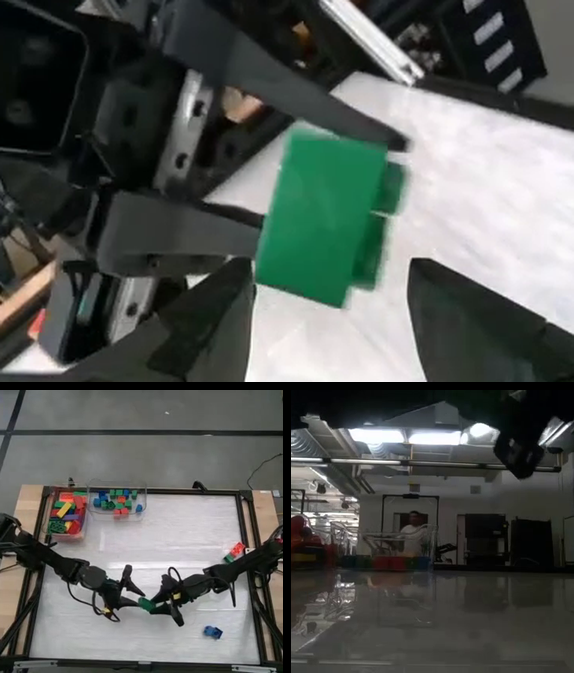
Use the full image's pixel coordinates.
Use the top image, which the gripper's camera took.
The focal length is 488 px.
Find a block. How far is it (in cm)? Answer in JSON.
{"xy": [322, 217], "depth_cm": 9.9}
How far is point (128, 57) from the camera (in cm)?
16.7
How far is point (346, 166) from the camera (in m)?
0.098
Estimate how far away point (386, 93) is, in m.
0.488
